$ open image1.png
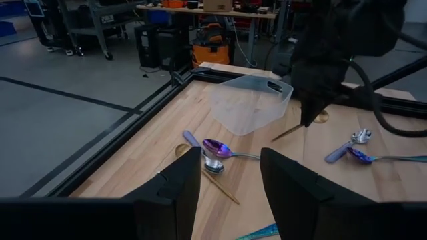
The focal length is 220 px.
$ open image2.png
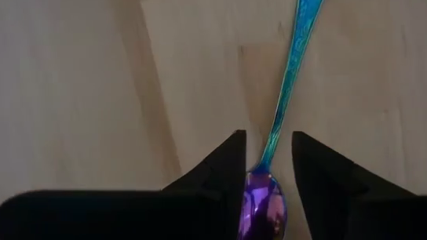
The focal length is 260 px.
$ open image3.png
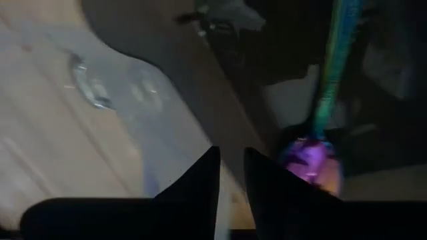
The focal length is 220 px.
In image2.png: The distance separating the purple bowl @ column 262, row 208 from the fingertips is 5.3 cm.
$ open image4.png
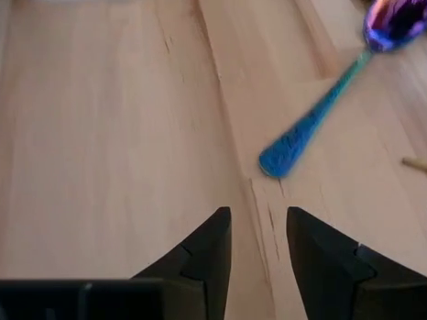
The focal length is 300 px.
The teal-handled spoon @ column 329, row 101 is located 12.4 cm from the end effector's fingertips.
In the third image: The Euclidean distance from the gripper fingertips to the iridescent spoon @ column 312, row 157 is 7.7 cm.
